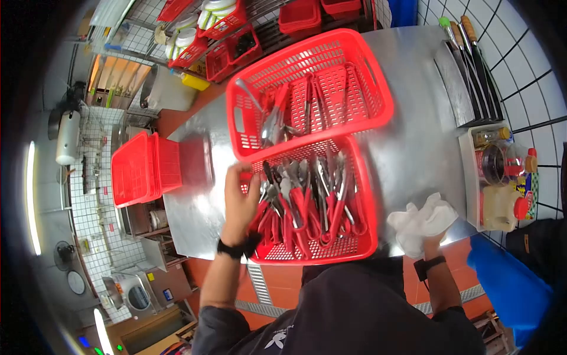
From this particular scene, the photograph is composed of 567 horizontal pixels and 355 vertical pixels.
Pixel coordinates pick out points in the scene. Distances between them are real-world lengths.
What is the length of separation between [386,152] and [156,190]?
102.6 centimetres

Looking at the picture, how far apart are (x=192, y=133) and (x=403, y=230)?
1.091 metres

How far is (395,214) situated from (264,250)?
43.8 centimetres

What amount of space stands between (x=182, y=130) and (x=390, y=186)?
1112 millimetres

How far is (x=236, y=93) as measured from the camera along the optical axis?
21.17 inches

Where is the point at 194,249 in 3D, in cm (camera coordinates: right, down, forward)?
(-63.8, 39.9, 91.8)

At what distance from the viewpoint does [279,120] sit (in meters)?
0.555

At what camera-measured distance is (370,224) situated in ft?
1.394

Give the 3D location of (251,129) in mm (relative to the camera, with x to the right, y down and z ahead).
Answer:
(-168, -187, 600)

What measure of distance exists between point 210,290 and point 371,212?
0.424 meters

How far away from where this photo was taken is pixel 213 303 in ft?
1.006

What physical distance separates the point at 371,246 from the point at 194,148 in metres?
0.948

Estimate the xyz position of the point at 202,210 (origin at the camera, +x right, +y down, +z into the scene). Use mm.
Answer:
(-503, 143, 842)

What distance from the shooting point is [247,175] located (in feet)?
2.030

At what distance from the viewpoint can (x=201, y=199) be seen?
84.4 centimetres

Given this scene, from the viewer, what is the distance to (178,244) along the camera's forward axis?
99.6 centimetres

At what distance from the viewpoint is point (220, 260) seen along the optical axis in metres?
0.323

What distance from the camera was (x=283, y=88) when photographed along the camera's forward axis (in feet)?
1.872
